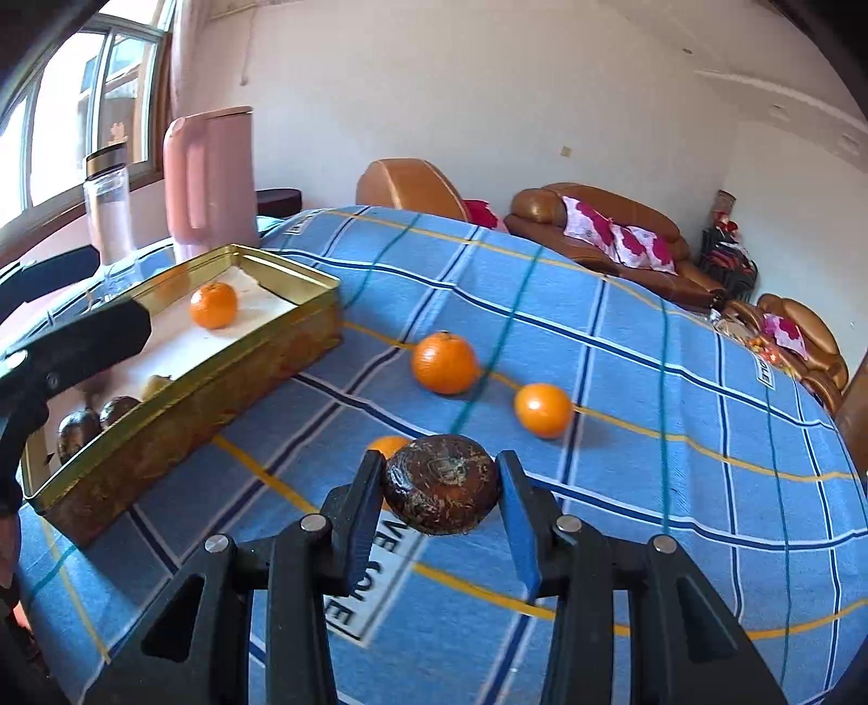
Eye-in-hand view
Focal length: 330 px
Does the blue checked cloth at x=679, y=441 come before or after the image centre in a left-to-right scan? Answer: after
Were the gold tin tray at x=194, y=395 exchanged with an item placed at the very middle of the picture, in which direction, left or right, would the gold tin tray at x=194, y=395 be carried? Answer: right
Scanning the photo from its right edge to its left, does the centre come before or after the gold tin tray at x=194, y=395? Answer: before
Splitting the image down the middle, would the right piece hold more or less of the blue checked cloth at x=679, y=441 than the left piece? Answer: more
